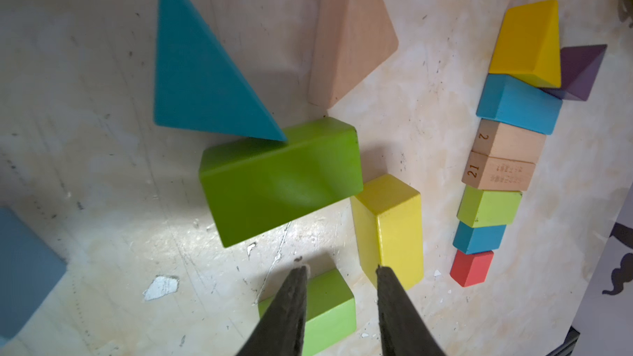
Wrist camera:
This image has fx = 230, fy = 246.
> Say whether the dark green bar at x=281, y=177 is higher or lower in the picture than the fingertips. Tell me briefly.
The dark green bar at x=281, y=177 is higher in the picture.
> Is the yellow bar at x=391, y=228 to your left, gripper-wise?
No
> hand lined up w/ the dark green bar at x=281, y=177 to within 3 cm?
No
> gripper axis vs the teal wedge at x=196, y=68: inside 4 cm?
No
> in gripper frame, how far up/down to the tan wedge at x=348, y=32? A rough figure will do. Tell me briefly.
Shift 9 cm up.
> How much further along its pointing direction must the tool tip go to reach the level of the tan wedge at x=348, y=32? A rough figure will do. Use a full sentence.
The tan wedge at x=348, y=32 lies ahead of the gripper tips, along the gripper axis, by 3 cm.
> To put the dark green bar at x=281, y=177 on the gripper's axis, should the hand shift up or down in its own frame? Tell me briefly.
Go up.
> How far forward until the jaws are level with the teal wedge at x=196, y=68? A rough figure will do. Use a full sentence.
In the pointing direction, the distance still to close between the jaws and the teal wedge at x=196, y=68 is 1 cm.
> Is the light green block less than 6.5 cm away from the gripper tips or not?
Yes
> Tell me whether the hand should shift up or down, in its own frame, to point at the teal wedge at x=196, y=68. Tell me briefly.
Go up.
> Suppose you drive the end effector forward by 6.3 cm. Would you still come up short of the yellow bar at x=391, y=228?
No
